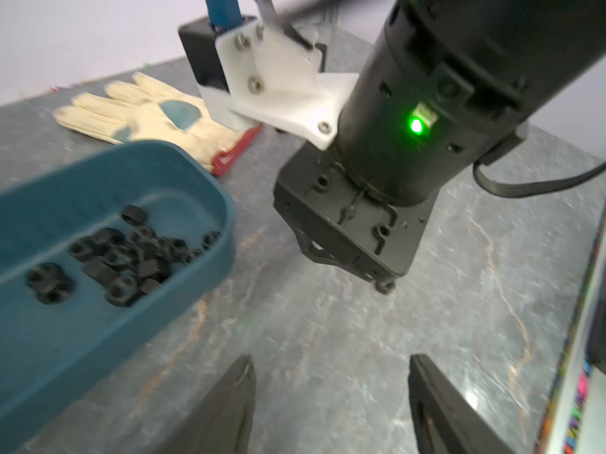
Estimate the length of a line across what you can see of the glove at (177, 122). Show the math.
Actual span ≈ 24.5 cm
Opposite edges: (81, 94), (238, 141)
Span in the image = sqrt((238 - 81)^2 + (141 - 94)^2) = 164 px
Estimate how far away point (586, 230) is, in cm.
34.1
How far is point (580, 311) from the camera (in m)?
0.274
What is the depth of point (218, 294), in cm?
24.4
